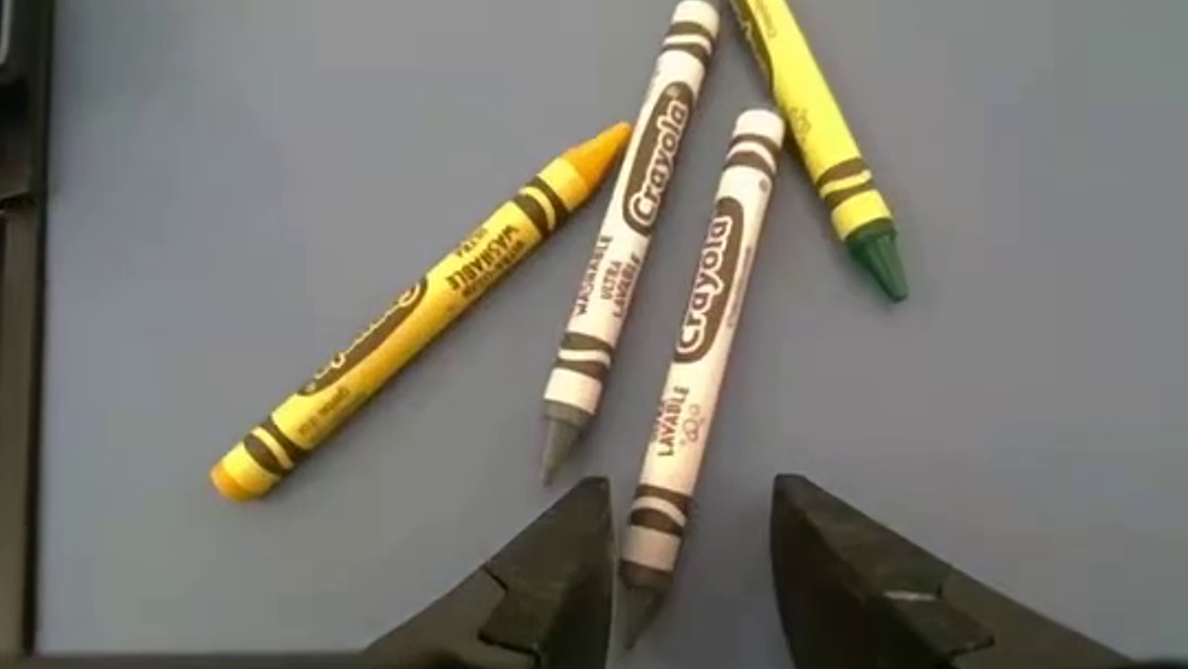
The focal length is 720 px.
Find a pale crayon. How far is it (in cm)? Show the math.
Pixel: (691, 328)
Edges: (629, 632), (762, 111)
Span in the image = √((762 - 629)² + (632 - 111)²) = 538 px
Physical span ≈ 8.7 cm
Distance from the camera = focal length × physical span / span in the image = 720 × 8.7 / 538 = 11.6 cm
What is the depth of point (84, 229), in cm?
14.3
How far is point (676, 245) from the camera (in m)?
0.124
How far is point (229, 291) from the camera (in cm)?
13.4
